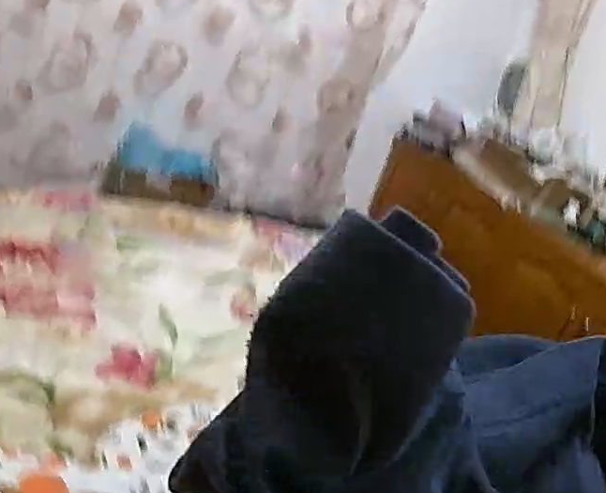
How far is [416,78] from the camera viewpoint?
7.265ft

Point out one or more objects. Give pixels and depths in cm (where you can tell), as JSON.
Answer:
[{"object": "bed", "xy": [92, 302], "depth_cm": 91.9}, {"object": "dark blue garment", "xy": [468, 453]}]

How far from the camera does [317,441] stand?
9.7 cm

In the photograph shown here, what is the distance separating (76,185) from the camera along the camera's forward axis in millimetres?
1892

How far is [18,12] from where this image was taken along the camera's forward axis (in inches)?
61.90

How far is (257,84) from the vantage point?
1.993m

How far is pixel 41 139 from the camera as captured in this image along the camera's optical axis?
1.777m

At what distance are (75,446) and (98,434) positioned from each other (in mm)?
35

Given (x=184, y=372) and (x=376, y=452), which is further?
(x=184, y=372)

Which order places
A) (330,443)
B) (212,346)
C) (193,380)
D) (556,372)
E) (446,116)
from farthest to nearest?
(446,116) > (212,346) > (193,380) > (556,372) > (330,443)

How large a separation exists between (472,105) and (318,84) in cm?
72.6

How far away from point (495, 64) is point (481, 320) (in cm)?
117.7

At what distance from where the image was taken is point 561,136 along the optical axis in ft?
6.493

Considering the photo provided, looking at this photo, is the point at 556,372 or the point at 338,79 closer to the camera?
the point at 556,372

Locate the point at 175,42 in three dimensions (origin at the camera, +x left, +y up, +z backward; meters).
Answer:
(0.413, 0.702, -1.838)

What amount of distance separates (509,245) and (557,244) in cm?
18.0

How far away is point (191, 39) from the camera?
185.3 centimetres

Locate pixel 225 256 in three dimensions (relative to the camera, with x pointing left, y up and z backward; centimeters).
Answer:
(16.5, -2.1, -123.4)
